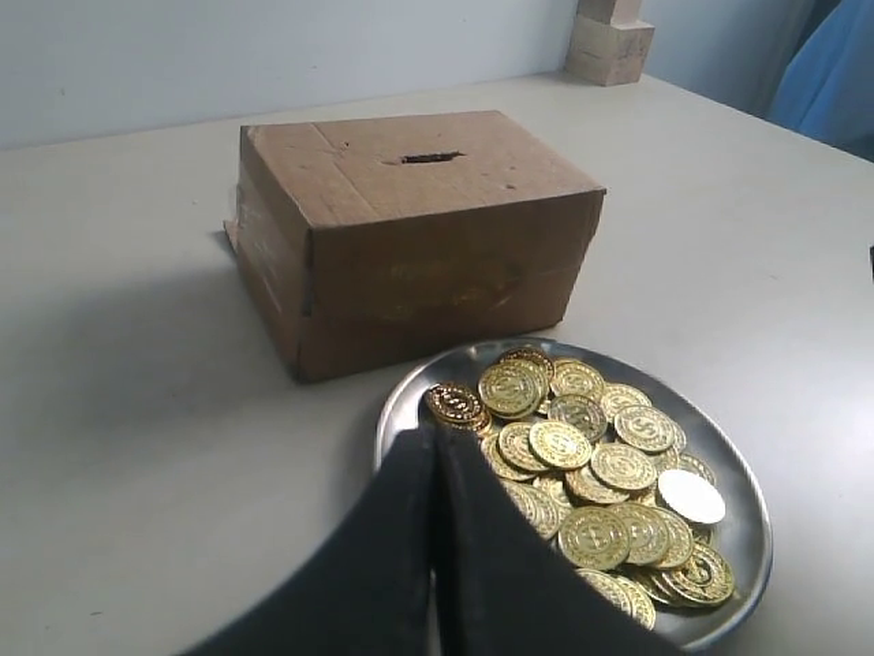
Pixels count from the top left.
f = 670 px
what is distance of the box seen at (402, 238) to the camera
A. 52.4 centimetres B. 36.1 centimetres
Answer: B
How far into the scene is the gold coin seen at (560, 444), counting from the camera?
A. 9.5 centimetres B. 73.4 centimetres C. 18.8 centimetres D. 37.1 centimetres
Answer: D
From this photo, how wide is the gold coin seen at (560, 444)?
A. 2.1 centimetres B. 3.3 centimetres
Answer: B
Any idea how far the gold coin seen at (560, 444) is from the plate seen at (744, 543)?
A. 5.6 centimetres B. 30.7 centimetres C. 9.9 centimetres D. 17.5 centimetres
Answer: C
